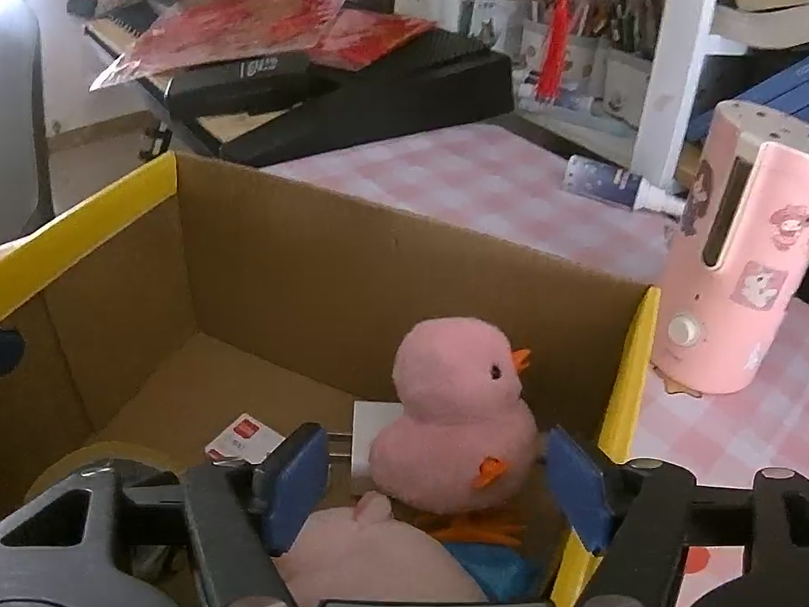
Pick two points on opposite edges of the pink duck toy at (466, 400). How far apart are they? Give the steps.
True size ≈ 7.2 cm
Opposite edges: (437, 513), (487, 323)
Apparent size = √((487 - 437)² + (513 - 323)²) = 196 px
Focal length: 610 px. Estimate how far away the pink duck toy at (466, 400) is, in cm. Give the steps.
Distance = focal length × true size / apparent size = 610 × 7.2 / 196 = 22.4 cm
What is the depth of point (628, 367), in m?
0.189
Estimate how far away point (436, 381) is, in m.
0.211
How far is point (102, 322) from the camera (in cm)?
25.5
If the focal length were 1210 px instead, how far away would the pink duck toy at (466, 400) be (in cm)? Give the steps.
Distance = focal length × true size / apparent size = 1210 × 7.2 / 196 = 44.4 cm
